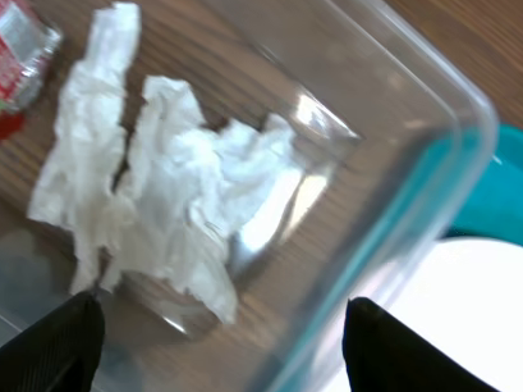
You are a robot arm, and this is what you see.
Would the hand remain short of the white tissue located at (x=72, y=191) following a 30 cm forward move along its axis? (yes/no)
no
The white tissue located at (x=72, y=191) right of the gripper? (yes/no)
no
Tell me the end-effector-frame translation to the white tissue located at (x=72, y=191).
left: 7.7 cm / down: 3.2 cm / forward: 11.3 cm
